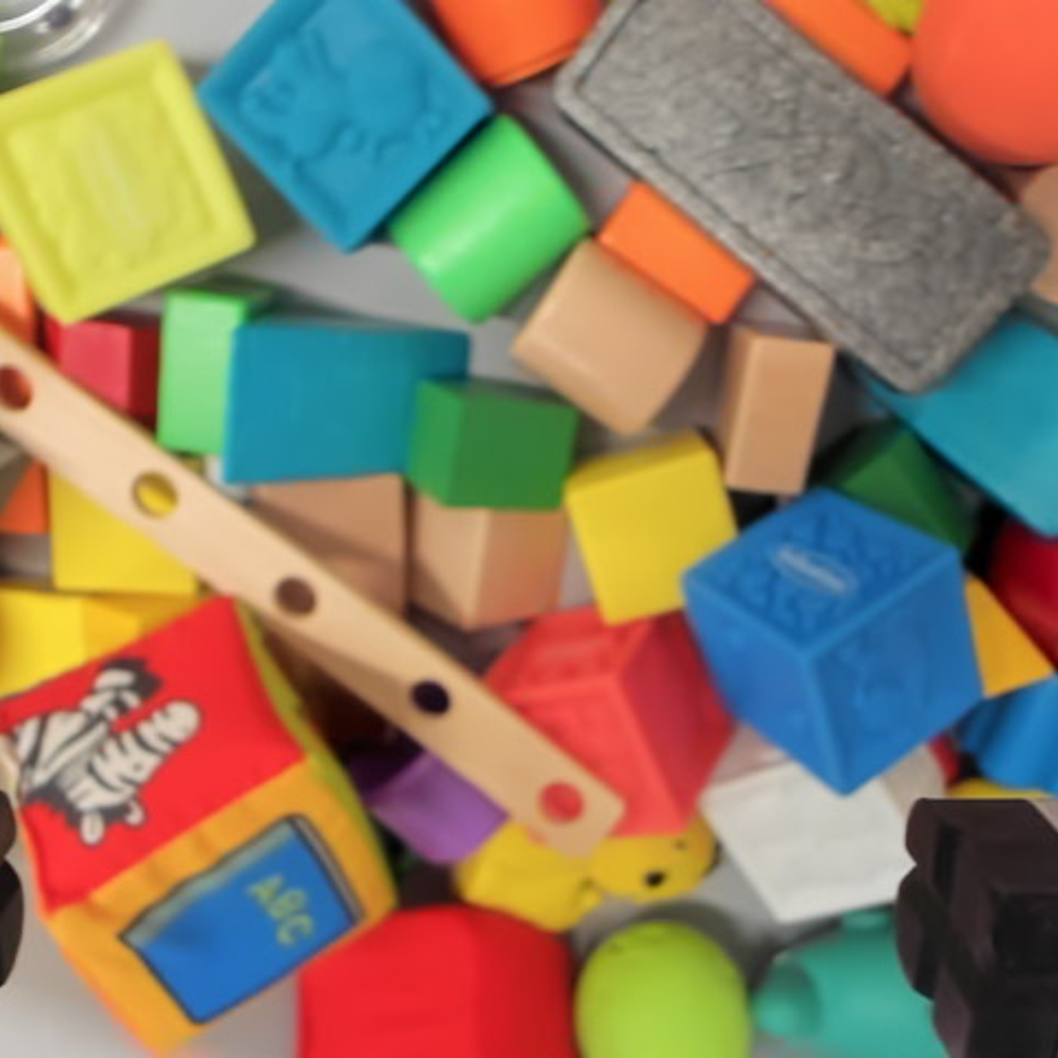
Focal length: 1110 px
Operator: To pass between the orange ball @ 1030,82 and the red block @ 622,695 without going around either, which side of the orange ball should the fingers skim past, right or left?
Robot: left
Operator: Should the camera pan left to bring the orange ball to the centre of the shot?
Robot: no
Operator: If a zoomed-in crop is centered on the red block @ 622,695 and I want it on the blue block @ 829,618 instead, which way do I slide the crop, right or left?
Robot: right
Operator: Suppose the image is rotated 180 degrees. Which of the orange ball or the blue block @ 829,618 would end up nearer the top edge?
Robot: the blue block
